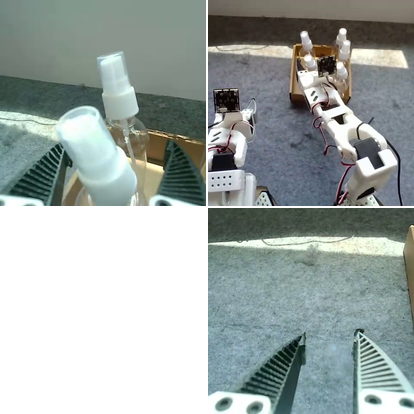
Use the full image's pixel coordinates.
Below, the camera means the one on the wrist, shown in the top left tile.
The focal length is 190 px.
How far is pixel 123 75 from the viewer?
12.3 cm

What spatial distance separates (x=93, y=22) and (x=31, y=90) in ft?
0.602

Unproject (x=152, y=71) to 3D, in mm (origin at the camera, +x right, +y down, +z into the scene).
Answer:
(82, -51, 323)

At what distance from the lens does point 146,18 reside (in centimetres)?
28.1

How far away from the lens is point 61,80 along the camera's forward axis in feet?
1.333

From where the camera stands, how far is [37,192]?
0.266ft

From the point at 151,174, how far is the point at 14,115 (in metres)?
0.237

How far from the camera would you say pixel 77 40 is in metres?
0.341

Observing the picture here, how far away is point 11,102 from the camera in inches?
14.08

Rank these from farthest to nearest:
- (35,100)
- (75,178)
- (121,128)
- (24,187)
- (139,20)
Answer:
(35,100)
(139,20)
(75,178)
(121,128)
(24,187)

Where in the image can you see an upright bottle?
[121, 98]

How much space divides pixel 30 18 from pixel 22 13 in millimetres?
19

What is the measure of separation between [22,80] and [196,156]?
0.377 metres

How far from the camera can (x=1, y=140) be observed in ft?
0.906

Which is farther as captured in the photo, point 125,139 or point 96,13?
point 96,13

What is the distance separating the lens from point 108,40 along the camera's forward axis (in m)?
0.321

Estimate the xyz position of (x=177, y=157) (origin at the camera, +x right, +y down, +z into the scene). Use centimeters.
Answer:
(3.7, 2.7, 9.9)

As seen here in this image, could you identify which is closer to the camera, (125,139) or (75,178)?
(125,139)
